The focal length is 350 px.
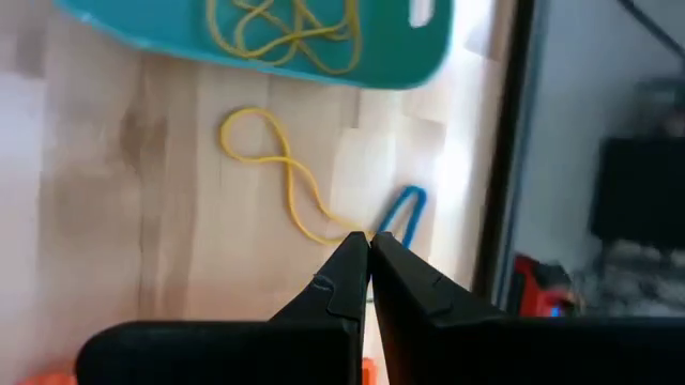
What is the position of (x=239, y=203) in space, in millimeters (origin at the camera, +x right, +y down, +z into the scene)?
(-52, 7, 178)

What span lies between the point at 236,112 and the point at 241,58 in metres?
0.025

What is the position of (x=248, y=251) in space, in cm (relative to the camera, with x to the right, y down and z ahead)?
(-4.8, 3.2, 18.3)

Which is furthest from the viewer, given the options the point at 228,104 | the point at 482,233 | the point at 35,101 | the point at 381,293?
the point at 482,233

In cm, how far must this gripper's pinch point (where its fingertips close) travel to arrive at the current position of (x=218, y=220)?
9.6

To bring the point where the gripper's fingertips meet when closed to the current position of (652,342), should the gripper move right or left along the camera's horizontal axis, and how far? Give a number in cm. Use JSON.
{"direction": "right", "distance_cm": 2.1}

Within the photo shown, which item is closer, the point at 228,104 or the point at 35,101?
the point at 35,101

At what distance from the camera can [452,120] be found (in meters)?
0.245

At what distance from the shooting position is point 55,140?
0.137 meters

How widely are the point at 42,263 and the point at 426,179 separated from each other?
0.688 ft

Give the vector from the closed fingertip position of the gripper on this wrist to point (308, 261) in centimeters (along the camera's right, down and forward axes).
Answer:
(-2.9, 2.3, 9.3)

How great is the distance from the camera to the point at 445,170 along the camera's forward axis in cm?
24.8

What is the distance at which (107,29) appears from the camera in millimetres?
98

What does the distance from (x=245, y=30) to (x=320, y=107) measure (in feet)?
0.176

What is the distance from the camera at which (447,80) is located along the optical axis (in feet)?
0.780

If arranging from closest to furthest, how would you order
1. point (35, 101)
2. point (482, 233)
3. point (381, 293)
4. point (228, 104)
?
1. point (381, 293)
2. point (35, 101)
3. point (228, 104)
4. point (482, 233)

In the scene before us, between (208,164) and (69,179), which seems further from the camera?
(208,164)

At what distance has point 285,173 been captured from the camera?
188mm

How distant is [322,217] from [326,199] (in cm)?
1.1

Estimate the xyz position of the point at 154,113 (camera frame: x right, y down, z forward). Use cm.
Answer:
(-8.2, -3.4, 15.3)

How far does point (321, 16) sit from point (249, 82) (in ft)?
0.172

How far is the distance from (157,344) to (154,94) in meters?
0.146

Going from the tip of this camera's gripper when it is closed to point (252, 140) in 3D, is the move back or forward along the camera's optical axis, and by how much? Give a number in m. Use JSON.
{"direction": "forward", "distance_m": 0.067}

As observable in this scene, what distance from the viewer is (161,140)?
15.6 cm

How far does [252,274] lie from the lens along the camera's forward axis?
18.6 cm

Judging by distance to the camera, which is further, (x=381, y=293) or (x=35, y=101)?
(x=35, y=101)

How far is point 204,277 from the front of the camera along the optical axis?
0.570ft
